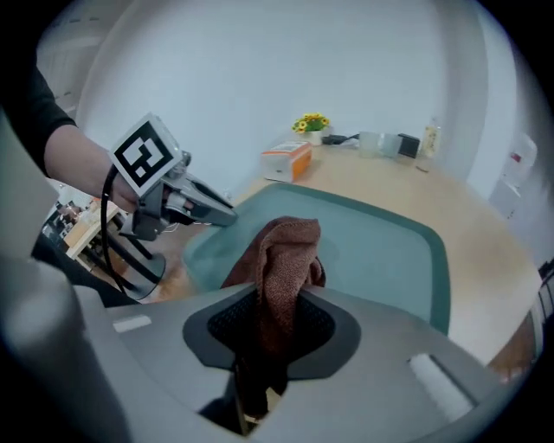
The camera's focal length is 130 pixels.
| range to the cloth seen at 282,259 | 4 inches |
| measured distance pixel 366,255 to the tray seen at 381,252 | 1 inch |
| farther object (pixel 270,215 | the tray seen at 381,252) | pixel 270,215 |
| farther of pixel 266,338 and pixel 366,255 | pixel 366,255 |
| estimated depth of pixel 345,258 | 6 inches |
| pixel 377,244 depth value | 6 inches |
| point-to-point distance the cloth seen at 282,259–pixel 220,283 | 4 inches |
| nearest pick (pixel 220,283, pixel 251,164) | pixel 220,283 |
